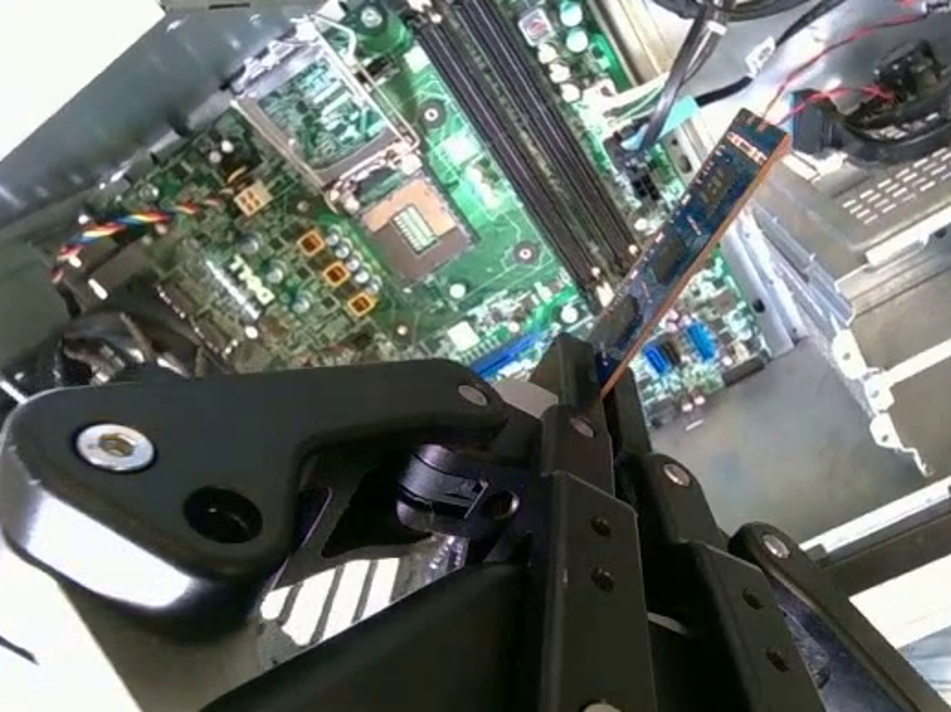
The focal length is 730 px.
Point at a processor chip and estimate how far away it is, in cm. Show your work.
Pixel: (415, 228)
Opposite edges: (389, 192), (437, 266)
Size in pixels = √((437 − 389)² + (266 − 192)²) = 88 px
Actual size ≈ 4.0 cm
Depth = focal length × actual size / size in pixels = 730 × 4.0 / 88 = 33.2 cm
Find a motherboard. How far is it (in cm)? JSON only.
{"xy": [412, 189], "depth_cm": 33.6}
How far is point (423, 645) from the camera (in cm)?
7.1
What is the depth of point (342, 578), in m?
0.383
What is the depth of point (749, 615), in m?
0.088
